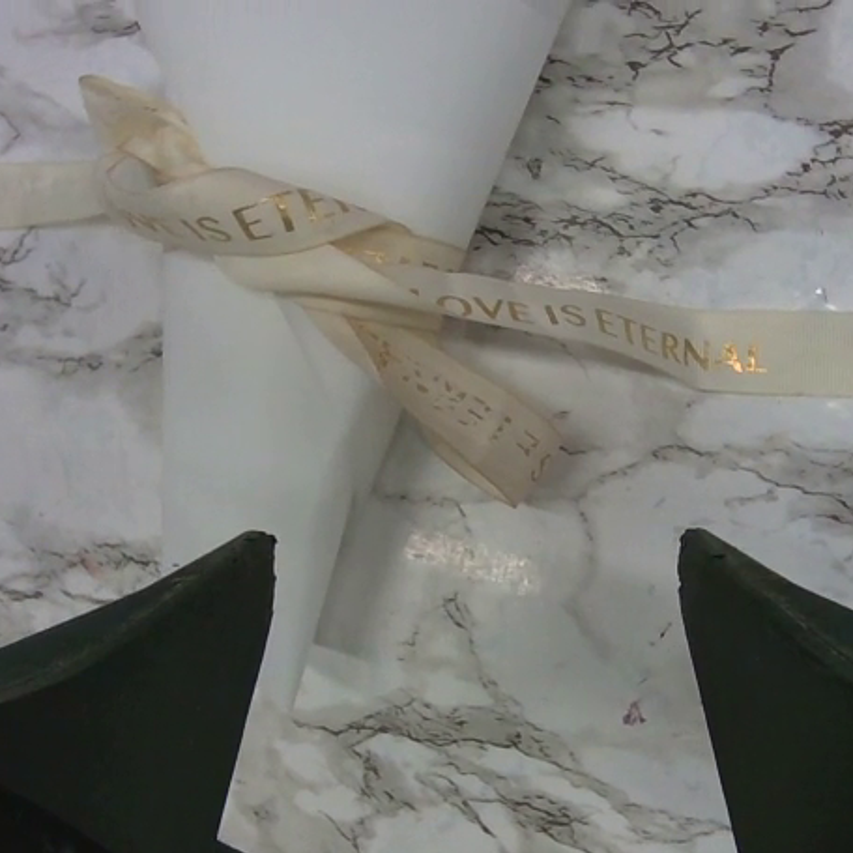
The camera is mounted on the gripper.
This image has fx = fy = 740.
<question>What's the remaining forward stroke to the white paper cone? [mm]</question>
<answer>115</answer>
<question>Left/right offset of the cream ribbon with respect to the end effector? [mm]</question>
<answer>left: 25</answer>
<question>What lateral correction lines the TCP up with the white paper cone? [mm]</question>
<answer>left: 23</answer>
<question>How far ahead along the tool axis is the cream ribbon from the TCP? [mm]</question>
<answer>72</answer>
